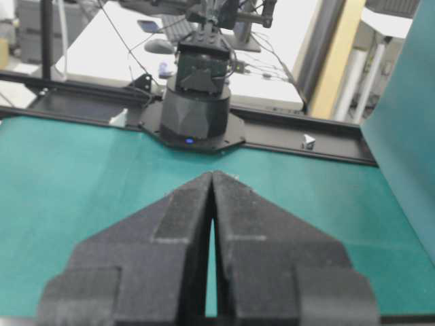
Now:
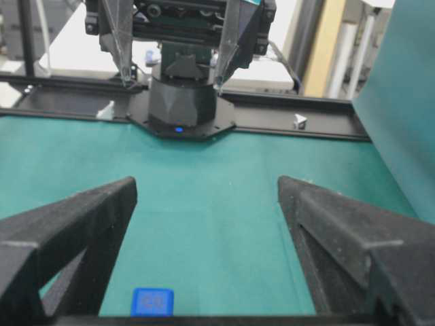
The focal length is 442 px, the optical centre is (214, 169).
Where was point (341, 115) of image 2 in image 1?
[349, 139]
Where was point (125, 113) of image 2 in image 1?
[137, 122]
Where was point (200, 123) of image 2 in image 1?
[211, 136]
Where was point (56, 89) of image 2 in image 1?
[71, 94]
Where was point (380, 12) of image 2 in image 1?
[391, 41]
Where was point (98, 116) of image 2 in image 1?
[111, 122]
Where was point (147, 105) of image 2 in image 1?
[159, 115]
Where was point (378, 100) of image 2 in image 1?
[387, 126]
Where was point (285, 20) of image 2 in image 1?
[296, 42]
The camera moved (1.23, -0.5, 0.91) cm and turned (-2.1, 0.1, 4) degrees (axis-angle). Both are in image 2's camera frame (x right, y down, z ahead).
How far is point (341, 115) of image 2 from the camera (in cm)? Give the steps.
Match in image 1: (349, 139)
Lens distortion: small
Without the rotation = (349, 139) rotated by (2.1, -0.1, -4) degrees = (346, 113)
Shift in x = 346 - 341 = 5 px, too small to triangulate
Estimated depth: about 89.9 cm
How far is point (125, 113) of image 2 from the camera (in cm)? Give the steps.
Match in image 1: (137, 122)
Lens distortion: small
Without the rotation = (137, 122) rotated by (2.1, -0.1, -4) degrees = (132, 111)
Shift in x = 132 - 125 = 7 px, too small to triangulate
Estimated depth: about 78.7 cm
